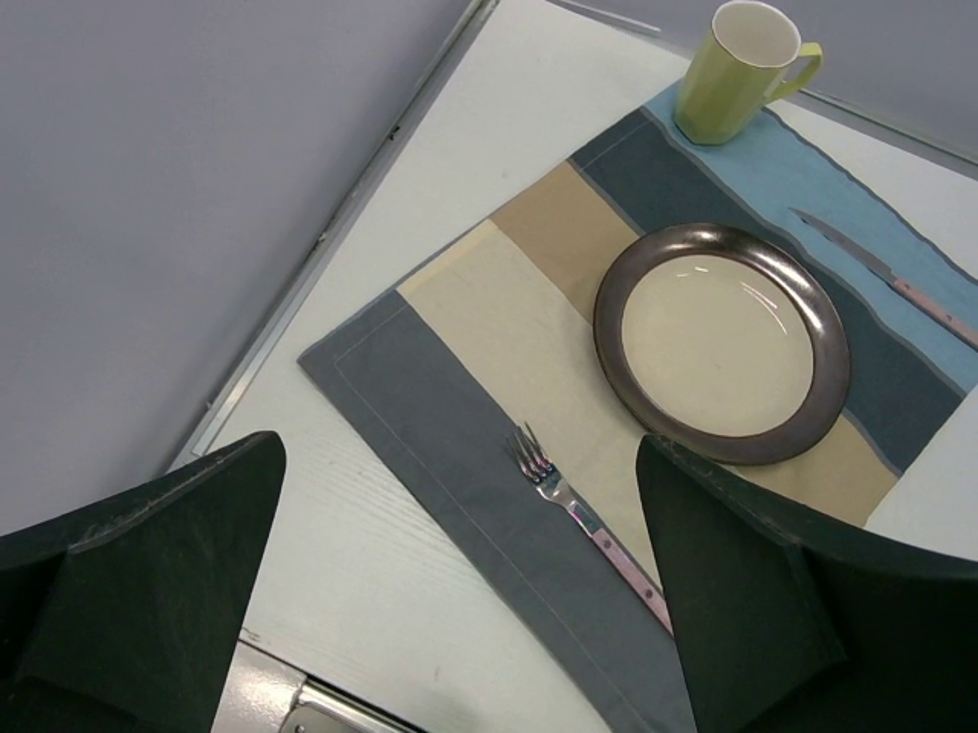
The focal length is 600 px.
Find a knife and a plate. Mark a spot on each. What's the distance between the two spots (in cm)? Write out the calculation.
Knife: at (827, 229), depth ≈ 57.9 cm
Plate: at (722, 342), depth ≈ 51.3 cm
Offset across the image ≈ 17.5 cm
Depth offset = 57.9 - 51.3 = 6.6 cm
Distance = sqrt(offset across the image^2 + depth offset^2) = sqrt(17.5^2 + 6.6^2) = 18.7 cm
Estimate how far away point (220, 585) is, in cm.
11.4
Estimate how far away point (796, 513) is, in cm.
9.1
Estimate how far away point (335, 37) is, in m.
0.460
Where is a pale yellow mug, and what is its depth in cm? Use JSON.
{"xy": [744, 57], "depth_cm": 54.4}
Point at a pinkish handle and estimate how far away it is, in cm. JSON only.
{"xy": [622, 564], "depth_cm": 44.4}
